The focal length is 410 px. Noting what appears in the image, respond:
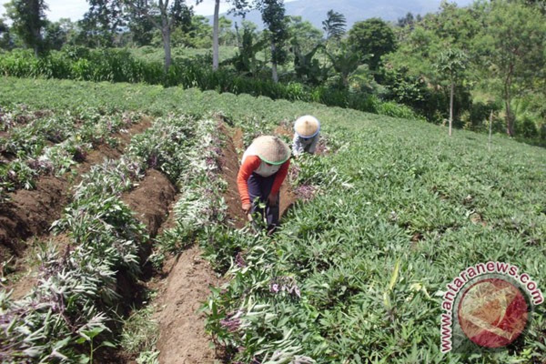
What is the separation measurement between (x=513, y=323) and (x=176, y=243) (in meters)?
3.40

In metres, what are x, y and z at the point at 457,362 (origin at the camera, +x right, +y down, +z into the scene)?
(1.08, 1.05, 2.36)

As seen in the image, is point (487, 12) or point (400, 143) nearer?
point (400, 143)

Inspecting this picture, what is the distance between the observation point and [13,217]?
468 centimetres

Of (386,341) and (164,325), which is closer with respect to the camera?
(386,341)

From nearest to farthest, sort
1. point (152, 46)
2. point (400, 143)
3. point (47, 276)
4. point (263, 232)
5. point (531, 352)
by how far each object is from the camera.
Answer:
point (531, 352) < point (47, 276) < point (263, 232) < point (400, 143) < point (152, 46)

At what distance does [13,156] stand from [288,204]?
14.2ft

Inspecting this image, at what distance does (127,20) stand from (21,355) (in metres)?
27.8

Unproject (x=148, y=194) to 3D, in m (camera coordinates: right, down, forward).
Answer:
(-1.87, 0.19, 6.09)

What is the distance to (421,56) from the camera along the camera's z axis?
101ft

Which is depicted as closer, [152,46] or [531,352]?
[531,352]

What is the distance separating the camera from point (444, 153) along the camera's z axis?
9.02 meters

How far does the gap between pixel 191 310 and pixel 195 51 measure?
32.1 meters

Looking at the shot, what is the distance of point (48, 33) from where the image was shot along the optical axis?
27906 mm

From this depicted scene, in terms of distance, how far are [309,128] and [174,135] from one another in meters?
3.83

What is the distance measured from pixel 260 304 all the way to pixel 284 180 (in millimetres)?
4376

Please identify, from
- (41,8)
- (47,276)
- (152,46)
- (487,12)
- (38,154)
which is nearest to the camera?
(47,276)

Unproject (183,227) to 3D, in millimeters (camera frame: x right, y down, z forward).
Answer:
(-1024, 524, 4645)

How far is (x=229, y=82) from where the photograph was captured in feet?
74.9

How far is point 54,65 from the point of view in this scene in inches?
855

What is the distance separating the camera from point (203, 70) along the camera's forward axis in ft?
76.0

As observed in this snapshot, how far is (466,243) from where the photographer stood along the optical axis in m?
3.62

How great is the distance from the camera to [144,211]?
5.56 meters
